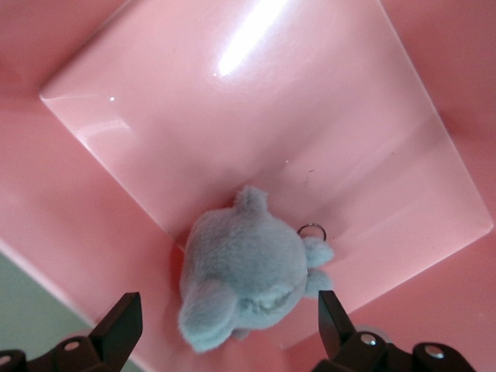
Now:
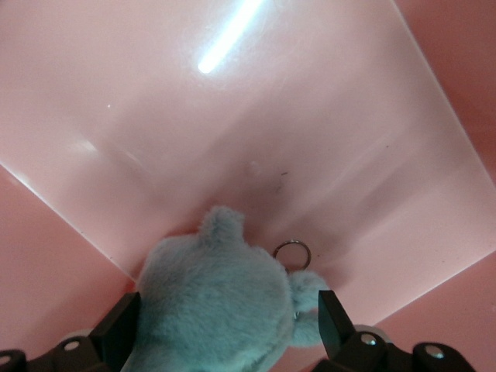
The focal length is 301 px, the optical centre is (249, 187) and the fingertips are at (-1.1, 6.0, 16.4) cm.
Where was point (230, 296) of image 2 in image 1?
[264, 246]
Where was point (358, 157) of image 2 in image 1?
[368, 160]
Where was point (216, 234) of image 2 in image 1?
[249, 205]
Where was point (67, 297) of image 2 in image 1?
[135, 252]
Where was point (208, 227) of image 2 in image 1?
[243, 200]
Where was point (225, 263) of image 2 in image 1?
[259, 224]
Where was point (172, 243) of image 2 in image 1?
[215, 213]
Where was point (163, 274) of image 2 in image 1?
[213, 232]
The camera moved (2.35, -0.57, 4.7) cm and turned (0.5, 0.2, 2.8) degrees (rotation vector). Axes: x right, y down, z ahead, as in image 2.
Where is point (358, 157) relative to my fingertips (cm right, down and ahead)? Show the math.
Same point in image 1: (368, 160)
Lens distortion: small
Without the rotation = (368, 160) rotated by (-0.5, -0.2, -2.8) degrees = (365, 157)
Disparity in x = 365 - 358 = 7 px, too small to triangulate
Depth ≈ 17.6 cm
Right of the camera = (x - centre x) * depth / focal length = (358 - 249) * 17.6 / 301 = 6.4 cm
Down from the camera = (y - centre y) * depth / focal length = (157 - 187) * 17.6 / 301 = -1.8 cm
Offset = (right, down, depth) - fingertips = (6.4, -1.8, 17.6) - (-1.1, 6.0, 16.4) = (7.5, -7.8, 1.2) cm
Between the fingers? no
